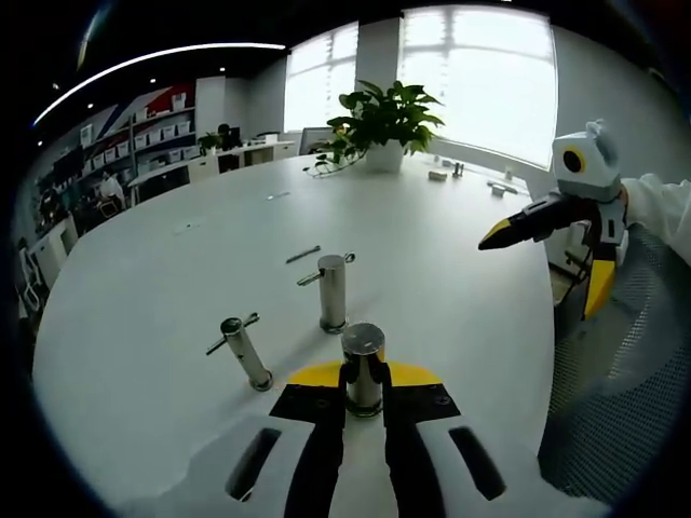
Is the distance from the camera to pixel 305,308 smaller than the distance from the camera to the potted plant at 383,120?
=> yes
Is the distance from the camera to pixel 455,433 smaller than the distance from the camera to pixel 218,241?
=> yes
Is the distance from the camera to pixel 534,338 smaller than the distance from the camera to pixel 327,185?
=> yes
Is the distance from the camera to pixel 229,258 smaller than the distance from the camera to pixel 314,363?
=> no
